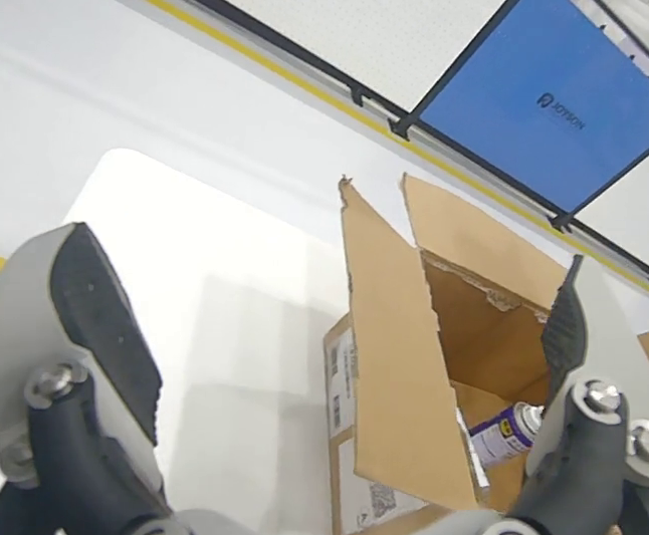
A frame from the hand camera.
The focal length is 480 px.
Measured from the camera, is the spot at pixel 296,344 farther than the spot at pixel 241,140?
No.

The spot at pixel 32,38 is it farther from camera than the spot at pixel 431,47?
No.

In this picture, how far from the camera is the spot at pixel 278,183?
Approximately 5.7 ft.

From the spot at pixel 296,344, how far is the spot at pixel 241,140?
4.6 ft

Find the depth of the spot at pixel 352,152.
Its depth is about 7.3 ft.

What's the camera's distance to the spot at pixel 408,91?
The depth is 8.4 ft.

What is the distance between the spot at pixel 431,47 and the spot at pixel 408,91, measured point to point?
I get 0.9 ft.

